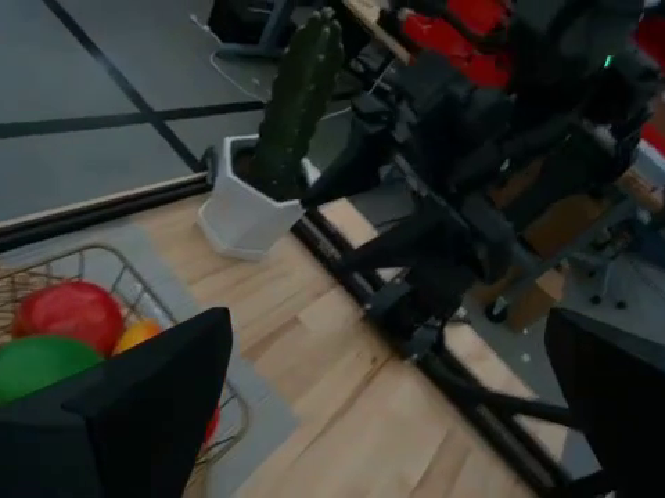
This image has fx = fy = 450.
> What's the distance from my viewpoint to the spot at pixel (542, 271) (feet)? No need to be exact.
8 ft
> is the camera less than 4.4 ft away from the spot at pixel (575, 212)
no
> What's the distance to the spot at pixel (377, 208) from the camera position (feet)? No need to be exact.
9 ft
> What is the Euclidean distance between the spot at pixel (575, 212) and the spot at pixel (542, 271) (feet)? No need to be exact.
1 ft
> Give the 3D distance separating the spot at pixel (335, 74) and the spot at pixel (99, 109). Report lengths in feet. No need to be exact.
6 ft
> Camera-wise, the spot at pixel (335, 74) or the spot at pixel (99, 109), which is closer?
the spot at pixel (335, 74)
> How far does the spot at pixel (319, 454) lie from the point of view of this shot (feet)? No need to be exact.
2 ft
> Let me know the depth of the spot at pixel (250, 87). Report lengths in feet. No need to be exact.
9 ft
